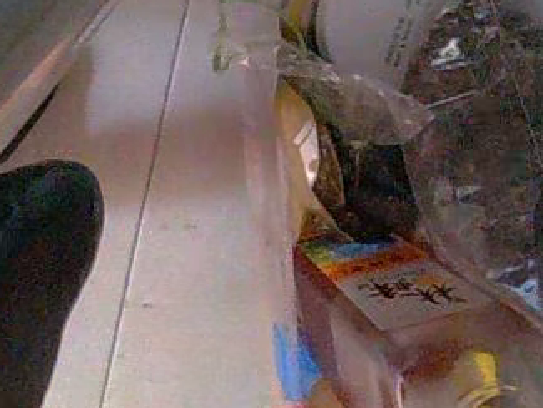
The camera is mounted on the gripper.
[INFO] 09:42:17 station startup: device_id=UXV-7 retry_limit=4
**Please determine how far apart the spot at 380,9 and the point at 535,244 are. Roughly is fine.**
23 cm

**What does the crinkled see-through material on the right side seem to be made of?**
It seems to be made of thin clear plastic.

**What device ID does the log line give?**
UXV-7

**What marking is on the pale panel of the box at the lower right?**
It has dark brush-style characters written on it.

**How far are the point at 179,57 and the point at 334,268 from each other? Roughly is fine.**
31 cm

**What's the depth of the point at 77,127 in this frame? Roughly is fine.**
53 cm

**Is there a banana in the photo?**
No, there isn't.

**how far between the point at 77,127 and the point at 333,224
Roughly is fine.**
29 cm

